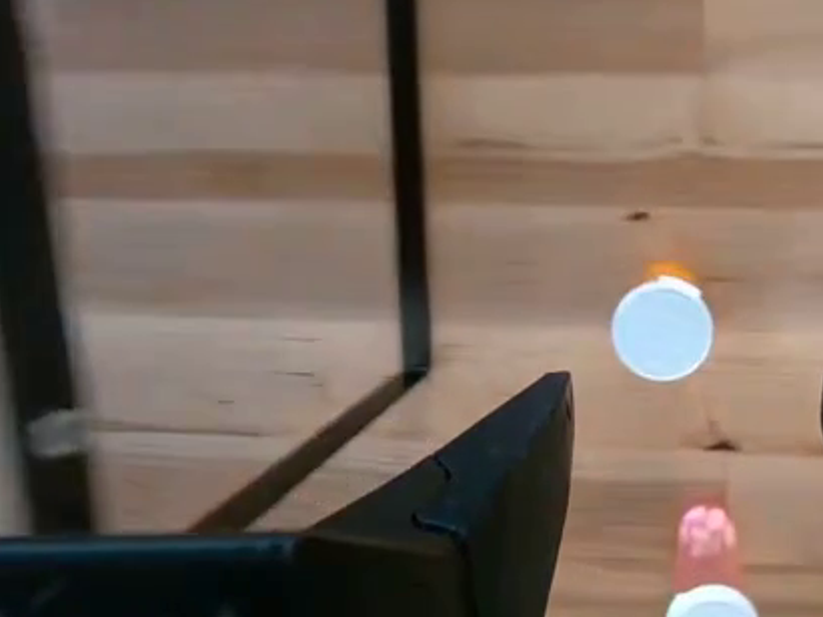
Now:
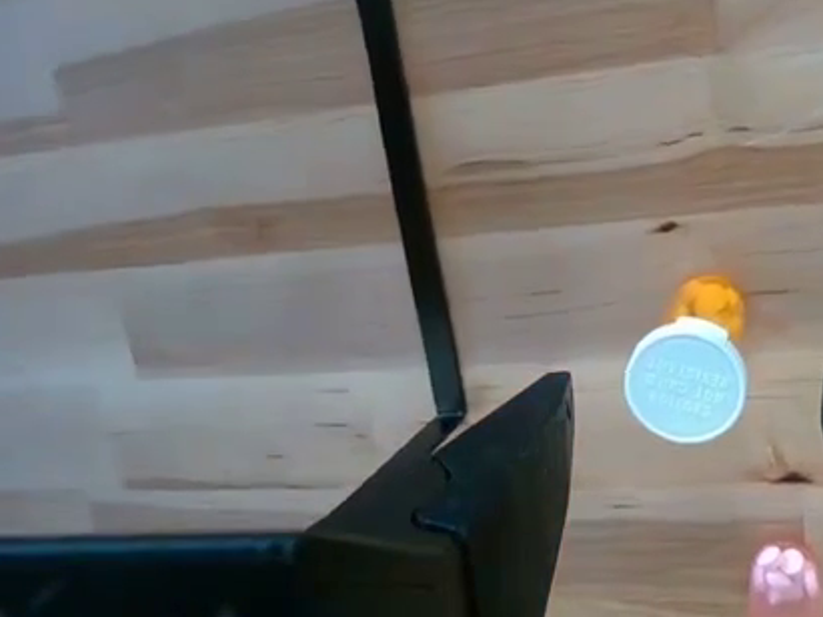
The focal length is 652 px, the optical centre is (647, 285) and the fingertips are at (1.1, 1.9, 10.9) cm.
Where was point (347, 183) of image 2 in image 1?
[349, 143]
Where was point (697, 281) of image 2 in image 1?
[660, 266]
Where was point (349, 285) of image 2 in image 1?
[336, 239]
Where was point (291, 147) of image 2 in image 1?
[298, 104]
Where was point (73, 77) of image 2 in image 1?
[74, 6]
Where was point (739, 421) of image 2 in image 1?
[679, 392]
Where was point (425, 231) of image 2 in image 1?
[418, 196]
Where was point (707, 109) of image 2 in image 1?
[686, 120]
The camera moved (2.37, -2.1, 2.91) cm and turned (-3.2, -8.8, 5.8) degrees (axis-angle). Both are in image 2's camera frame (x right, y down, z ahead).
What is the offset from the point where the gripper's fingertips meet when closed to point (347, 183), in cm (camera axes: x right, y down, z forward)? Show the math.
Same point in image 1: (349, 143)
Lens distortion: small
With the camera's turn undone = (349, 143) rotated by (3.2, 8.8, -5.8) degrees = (446, 138)
Shift in x = 446 - 347 = 99 px
Pixels from centre = 446 - 647 = -201 px
Depth = (focal length × move right - pixels from centre × move ahead) / shift = (652 × 2.37 - (-201) × 2.91) / 99 = (1545.24 - (-584.91)) / 99 = 2130.15 / 99 = 21.5 cm
Right of the camera = (x - centre x) × depth / focal length = (347 - 647) × 21.5 / 652 = -9.9 cm
Down from the camera = (y - centre y) × depth / focal length = (183 - 285) × 21.5 / 652 = -3.4 cm
Offset = (right, down, depth) - fingertips = (-9.9, -3.4, 21.5) - (1.1, 1.9, 10.9) = (-11.0, -5.3, 10.6) cm
If I closed now, would that point be between the fingertips? no
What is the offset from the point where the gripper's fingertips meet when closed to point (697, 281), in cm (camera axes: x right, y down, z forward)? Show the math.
Same point in image 1: (660, 266)
Lens distortion: small
With the camera's turn undone = (660, 266) rotated by (3.2, 8.8, -5.8) degrees = (757, 223)
Shift in x = 757 - 697 = 60 px
Pixels from centre = 757 - 647 = 110 px
Depth = (focal length × move right - pixels from centre × move ahead) / shift = (652 × 2.37 - 110 × 2.91) / 60 = (1545.24 - 320.1) / 60 = 1225.14 / 60 = 20.4 cm
Right of the camera = (x - centre x) × depth / focal length = (697 - 647) × 20.4 / 652 = 1.6 cm
Down from the camera = (y - centre y) × depth / focal length = (281 - 285) × 20.4 / 652 = -0.1 cm
Offset = (right, down, depth) - fingertips = (1.6, -0.1, 20.4) - (1.1, 1.9, 10.9) = (0.5, -2.0, 9.5) cm
If I closed now, would that point be between the fingertips? no
